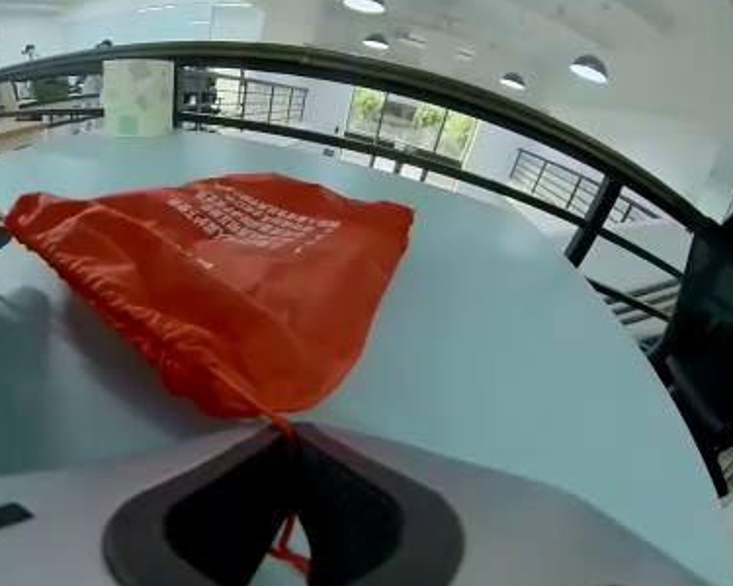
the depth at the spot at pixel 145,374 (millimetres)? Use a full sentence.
From the lens, the spot at pixel 145,374 is about 130mm away.
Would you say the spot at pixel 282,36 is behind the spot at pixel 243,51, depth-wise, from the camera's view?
yep
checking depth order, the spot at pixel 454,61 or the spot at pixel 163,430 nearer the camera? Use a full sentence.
For the spot at pixel 454,61 versus the spot at pixel 163,430, closer to the camera is the spot at pixel 163,430.
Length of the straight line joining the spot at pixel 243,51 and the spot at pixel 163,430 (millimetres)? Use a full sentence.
Between the spot at pixel 243,51 and the spot at pixel 163,430, the distance is 902mm.
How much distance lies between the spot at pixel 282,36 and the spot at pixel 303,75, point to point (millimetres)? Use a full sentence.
The spot at pixel 303,75 lies at a distance from the spot at pixel 282,36 of about 5454mm.
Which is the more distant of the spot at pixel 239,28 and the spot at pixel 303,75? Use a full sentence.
Between the spot at pixel 239,28 and the spot at pixel 303,75, the more distant from the lens is the spot at pixel 239,28.
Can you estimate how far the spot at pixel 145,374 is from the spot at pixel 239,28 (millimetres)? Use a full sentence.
distance from the spot at pixel 239,28 to the spot at pixel 145,374 is roughly 5932mm
